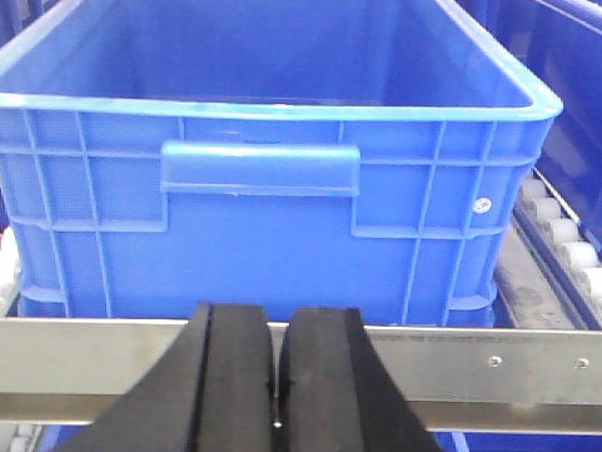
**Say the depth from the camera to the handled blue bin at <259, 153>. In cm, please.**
About 31.8 centimetres from the camera.

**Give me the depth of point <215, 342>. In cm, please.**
10.7 centimetres from the camera.

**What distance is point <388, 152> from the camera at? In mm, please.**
It's roughly 334 millimetres from the lens.

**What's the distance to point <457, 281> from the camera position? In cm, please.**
39.2 centimetres from the camera.

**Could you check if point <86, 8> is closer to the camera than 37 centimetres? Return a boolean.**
False

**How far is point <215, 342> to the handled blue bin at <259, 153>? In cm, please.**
21.9 centimetres or so.

